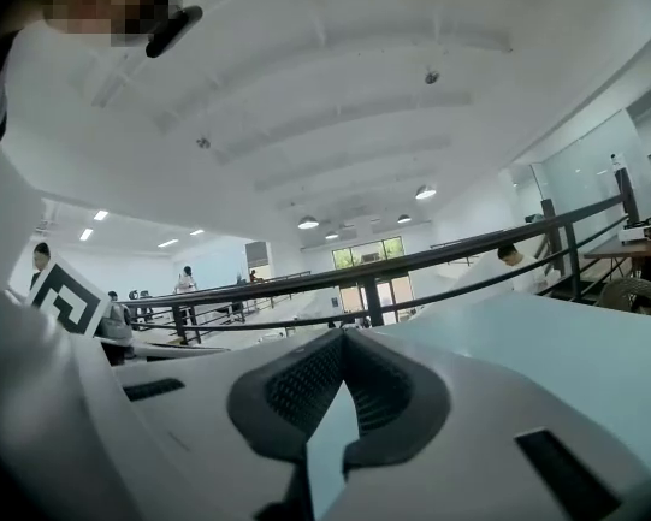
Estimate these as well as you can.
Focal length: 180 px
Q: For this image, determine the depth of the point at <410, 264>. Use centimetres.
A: 80.4 cm.
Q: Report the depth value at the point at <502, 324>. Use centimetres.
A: 41.0 cm.
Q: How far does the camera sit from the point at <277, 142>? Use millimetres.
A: 3384 mm.
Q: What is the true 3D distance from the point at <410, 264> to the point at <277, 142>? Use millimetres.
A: 3898 mm.
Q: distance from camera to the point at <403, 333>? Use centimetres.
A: 64.4 cm.
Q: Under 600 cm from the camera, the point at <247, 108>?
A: Yep.
